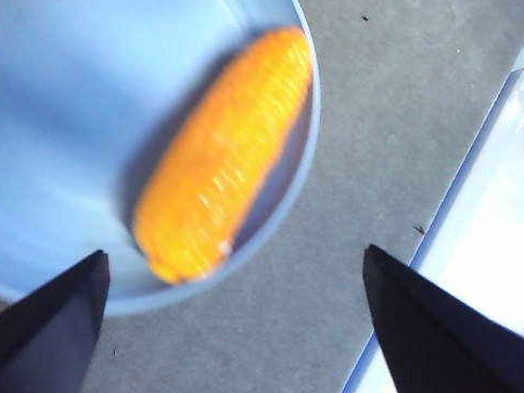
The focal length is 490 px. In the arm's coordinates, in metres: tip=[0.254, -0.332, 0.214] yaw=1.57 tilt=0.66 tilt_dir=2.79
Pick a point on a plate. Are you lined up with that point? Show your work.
Plate: pixel (25, 99)
Spot straight below the gripper: (176, 267)
Gap right in the image ≈ -0.076 m
Gap up in the image ≈ 0.081 m
Image right, in the arm's axes = (cos(yaw), sin(yaw)) = (cos(1.57), sin(1.57)) = (0.001, 1.000)
Image up, in the arm's axes = (-sin(yaw), cos(yaw)) = (-1.000, 0.001)
Move = gap right × image right + gap up × image up = -0.076 × (0.001, 1.000) + 0.081 × (-1.000, 0.001) = (-0.081, -0.076) m
Goal = tip + move = (0.254, -0.332) + (-0.081, -0.076) = (0.173, -0.408) m
Length of the move = √((-0.081)² + (-0.076)²) = 0.111 m
Lined up (within 0.02 m)? 0.111 ≥ 0.02, so no
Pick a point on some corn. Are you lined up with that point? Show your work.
Corn: pixel (225, 160)
Spot straight below the gripper: (176, 267)
Gap right in the image ≈ 0.021 m
Gap up in the image ≈ 0.051 m
Image right, in the arm's axes = (cos(yaw), sin(yaw)) = (cos(1.57), sin(1.57)) = (0.001, 1.000)
Image up, in the arm's axes = (-sin(yaw), cos(yaw)) = (-1.000, 0.001)
Move = gap right × image right + gap up × image up = 0.021 × (0.001, 1.000) + 0.051 × (-1.000, 0.001) = (-0.051, 0.021) m
Goal = tip + move = (0.254, -0.332) + (-0.051, 0.021) = (0.203, -0.311) m
Length of the move = √((-0.051)² + 0.021²) = 0.055 m
Lined up (within 0.02 m)? 0.055 ≥ 0.02, so no
